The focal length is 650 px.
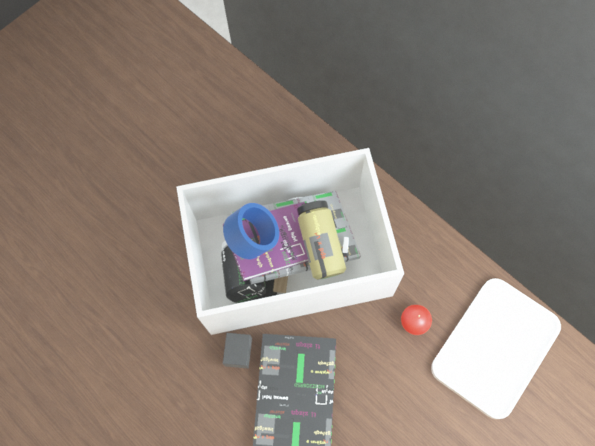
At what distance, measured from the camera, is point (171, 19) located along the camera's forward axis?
5.205ft

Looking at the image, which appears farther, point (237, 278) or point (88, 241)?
point (88, 241)

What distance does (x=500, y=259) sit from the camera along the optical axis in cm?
211.3

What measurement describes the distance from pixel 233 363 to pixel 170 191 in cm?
41.4

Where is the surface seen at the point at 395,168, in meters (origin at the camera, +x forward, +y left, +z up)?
(2.201, -0.332, 0.185)

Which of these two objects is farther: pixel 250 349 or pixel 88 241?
pixel 88 241

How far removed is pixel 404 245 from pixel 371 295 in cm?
15.1

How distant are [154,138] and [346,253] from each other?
1.726 ft

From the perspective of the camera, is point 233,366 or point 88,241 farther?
point 88,241

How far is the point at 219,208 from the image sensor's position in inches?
53.77

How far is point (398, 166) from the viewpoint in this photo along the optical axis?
217.5cm

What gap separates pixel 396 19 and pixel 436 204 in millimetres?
763

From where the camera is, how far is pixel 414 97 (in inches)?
69.91

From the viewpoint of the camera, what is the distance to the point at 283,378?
126.3 centimetres

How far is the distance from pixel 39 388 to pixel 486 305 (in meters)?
0.912

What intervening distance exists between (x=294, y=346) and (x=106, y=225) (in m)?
0.485

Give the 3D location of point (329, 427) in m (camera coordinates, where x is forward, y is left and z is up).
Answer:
(1.230, -0.060, -0.387)

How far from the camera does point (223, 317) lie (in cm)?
120.2

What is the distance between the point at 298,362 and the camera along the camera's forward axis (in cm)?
127.3

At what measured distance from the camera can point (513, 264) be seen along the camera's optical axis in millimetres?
2073

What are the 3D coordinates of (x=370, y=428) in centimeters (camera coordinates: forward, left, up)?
(124.9, -14.0, -39.6)
